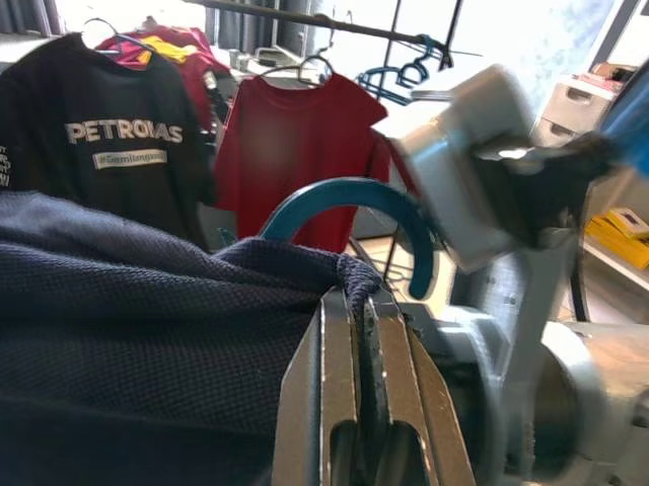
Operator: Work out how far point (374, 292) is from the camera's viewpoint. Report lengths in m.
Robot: 0.092 metres
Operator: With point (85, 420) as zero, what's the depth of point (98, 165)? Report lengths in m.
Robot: 0.658 metres
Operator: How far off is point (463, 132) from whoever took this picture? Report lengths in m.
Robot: 0.103 metres
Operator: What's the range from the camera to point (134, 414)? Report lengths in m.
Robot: 0.090 metres
